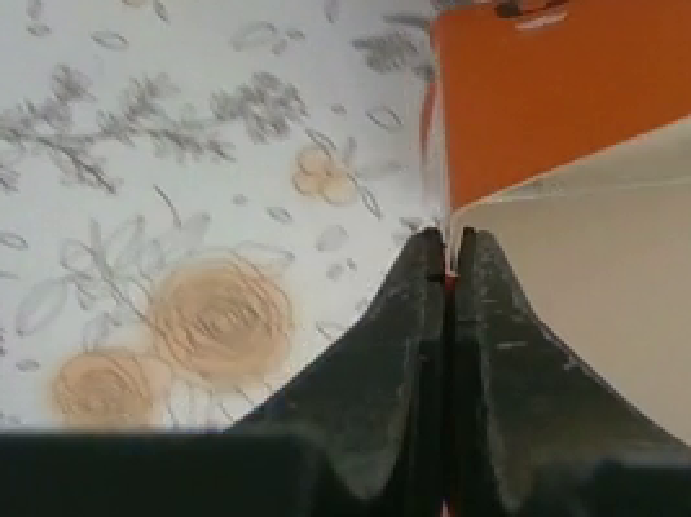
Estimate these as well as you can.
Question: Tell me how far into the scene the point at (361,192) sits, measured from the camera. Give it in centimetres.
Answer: Maybe 26.8 cm.

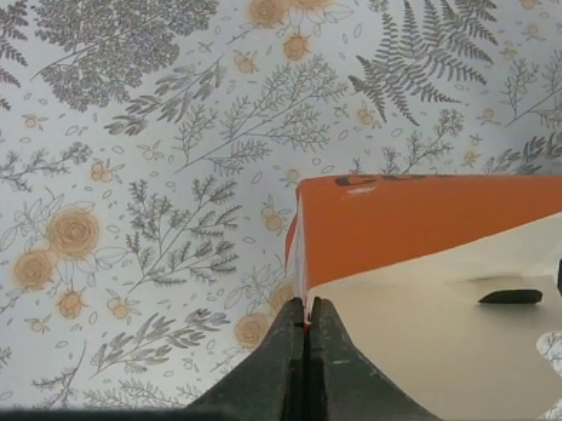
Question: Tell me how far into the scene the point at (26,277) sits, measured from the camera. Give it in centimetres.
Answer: Maybe 44.1 cm.

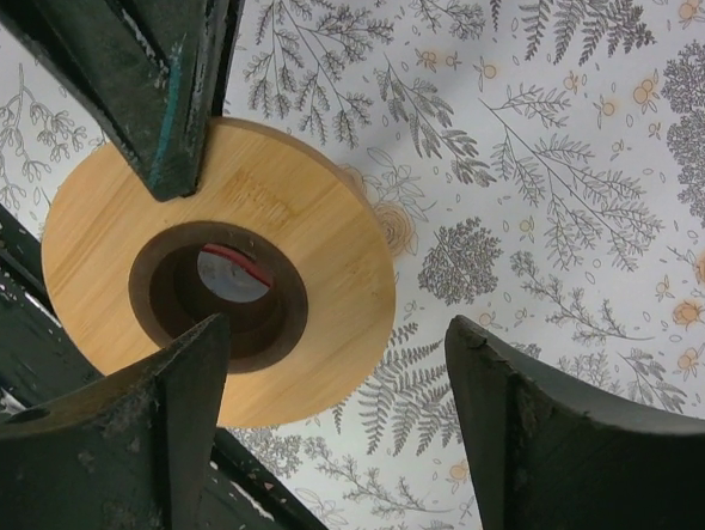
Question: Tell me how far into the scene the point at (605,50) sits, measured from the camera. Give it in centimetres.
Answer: Maybe 31.9 cm.

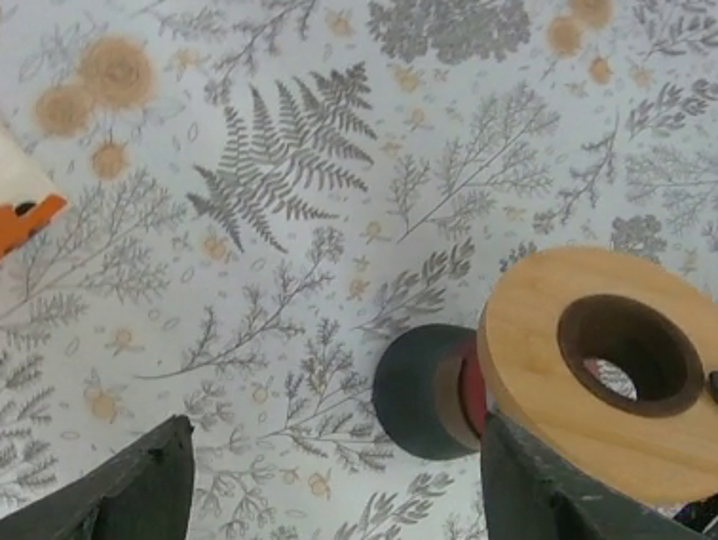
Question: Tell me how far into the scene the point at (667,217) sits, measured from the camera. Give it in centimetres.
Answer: Maybe 59.4 cm.

